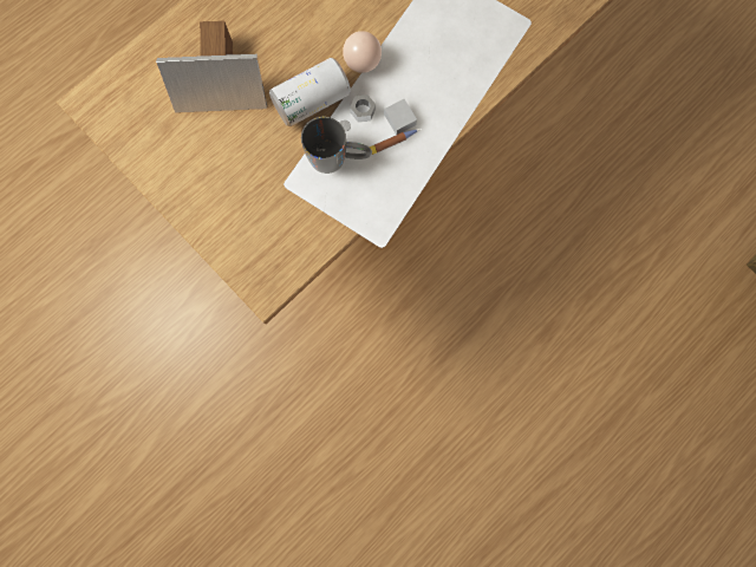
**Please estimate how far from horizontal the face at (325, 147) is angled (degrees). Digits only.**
1

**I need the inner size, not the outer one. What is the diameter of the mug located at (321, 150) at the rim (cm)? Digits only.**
6.8

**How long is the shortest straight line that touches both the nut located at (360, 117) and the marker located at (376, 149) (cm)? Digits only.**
4.5

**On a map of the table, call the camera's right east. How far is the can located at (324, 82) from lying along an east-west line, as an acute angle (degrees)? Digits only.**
31

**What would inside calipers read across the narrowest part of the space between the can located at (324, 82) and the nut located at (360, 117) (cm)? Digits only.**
1.0

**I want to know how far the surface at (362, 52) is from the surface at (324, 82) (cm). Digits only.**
8.2

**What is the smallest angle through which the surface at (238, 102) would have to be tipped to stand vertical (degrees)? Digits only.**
26

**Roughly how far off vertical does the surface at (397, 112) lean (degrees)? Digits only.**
90

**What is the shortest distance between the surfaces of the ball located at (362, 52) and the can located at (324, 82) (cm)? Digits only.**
1.9

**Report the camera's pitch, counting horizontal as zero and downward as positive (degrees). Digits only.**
80

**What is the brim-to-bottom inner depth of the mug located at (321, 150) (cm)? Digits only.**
7.2

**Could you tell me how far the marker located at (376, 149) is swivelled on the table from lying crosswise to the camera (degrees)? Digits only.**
25

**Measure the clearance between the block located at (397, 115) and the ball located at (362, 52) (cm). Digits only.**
7.1

